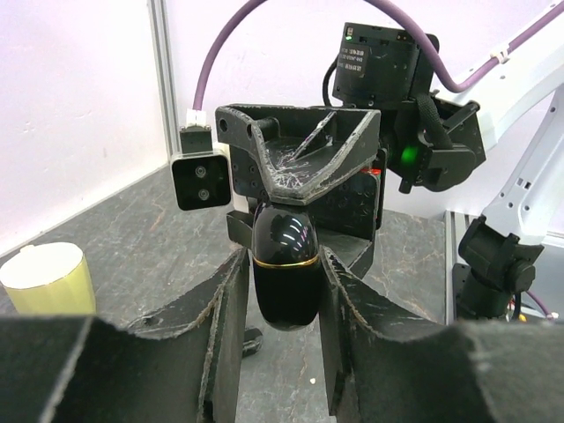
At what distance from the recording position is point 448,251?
0.65 metres

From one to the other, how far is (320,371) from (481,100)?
1.125 ft

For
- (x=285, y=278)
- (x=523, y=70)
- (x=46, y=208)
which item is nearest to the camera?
(x=285, y=278)

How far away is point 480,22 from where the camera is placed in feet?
1.99

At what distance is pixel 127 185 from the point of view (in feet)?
2.70

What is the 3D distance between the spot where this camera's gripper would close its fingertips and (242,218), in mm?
87

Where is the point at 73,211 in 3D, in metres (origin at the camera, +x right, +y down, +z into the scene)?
(-0.445, -0.004, 0.713)

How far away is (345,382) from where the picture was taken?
0.07 m

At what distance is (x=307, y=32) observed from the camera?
710mm

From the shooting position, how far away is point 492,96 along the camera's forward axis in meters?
0.29

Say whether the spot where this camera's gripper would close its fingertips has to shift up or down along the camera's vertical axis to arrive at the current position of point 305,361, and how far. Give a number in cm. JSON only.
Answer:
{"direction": "down", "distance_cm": 16.9}

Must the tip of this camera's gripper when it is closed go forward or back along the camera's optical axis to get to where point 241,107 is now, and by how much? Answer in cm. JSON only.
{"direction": "forward", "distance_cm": 5.8}

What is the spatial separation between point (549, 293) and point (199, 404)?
0.68 m

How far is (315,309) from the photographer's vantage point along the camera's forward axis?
5.03 inches

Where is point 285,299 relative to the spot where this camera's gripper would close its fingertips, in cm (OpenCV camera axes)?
(0.1, 1.2, -2.8)

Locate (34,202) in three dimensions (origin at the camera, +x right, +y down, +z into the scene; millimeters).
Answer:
(-475, -21, 643)

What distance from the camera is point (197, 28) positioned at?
791mm

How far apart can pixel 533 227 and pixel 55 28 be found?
81.2cm

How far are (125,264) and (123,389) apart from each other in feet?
1.94

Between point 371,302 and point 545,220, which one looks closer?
point 371,302

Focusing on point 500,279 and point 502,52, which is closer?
point 502,52

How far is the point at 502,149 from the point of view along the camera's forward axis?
681mm

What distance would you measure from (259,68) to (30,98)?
44.6 centimetres

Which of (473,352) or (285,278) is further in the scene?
(285,278)

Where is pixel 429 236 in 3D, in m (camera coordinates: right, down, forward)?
(0.286, 0.047, 0.693)

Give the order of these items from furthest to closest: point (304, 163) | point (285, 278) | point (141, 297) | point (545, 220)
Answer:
point (141, 297), point (545, 220), point (304, 163), point (285, 278)

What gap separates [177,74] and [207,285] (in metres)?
0.88
